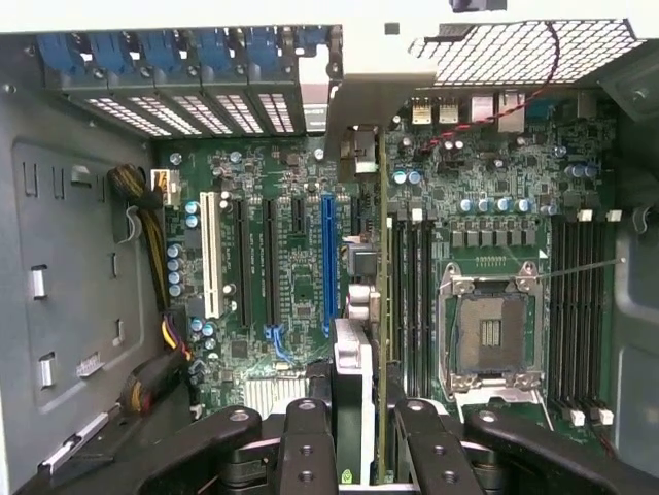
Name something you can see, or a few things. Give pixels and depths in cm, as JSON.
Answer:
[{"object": "empty processor socket", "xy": [489, 330], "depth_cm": 29.4}, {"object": "gpu", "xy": [357, 341], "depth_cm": 13.7}]

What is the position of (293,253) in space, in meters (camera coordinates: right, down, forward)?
(-0.024, 0.000, 0.288)

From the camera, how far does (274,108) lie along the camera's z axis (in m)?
0.22

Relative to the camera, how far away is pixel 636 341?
10.89 inches

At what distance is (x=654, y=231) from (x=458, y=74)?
6.57 inches

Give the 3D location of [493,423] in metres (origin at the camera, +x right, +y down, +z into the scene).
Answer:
(0.040, 0.041, 0.098)

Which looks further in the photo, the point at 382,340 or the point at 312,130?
the point at 312,130

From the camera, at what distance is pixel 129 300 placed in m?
0.25

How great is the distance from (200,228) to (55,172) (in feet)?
0.36

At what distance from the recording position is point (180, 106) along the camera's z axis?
206mm

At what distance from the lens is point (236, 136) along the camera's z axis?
0.914 feet

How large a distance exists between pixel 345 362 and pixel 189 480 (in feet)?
0.19

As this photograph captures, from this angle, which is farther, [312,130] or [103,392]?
[312,130]

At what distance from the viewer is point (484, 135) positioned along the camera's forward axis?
0.28m

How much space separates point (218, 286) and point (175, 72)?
0.15m

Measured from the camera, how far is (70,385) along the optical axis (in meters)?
0.19

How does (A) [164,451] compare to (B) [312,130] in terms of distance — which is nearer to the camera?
(A) [164,451]

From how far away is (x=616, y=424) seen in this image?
29.5cm
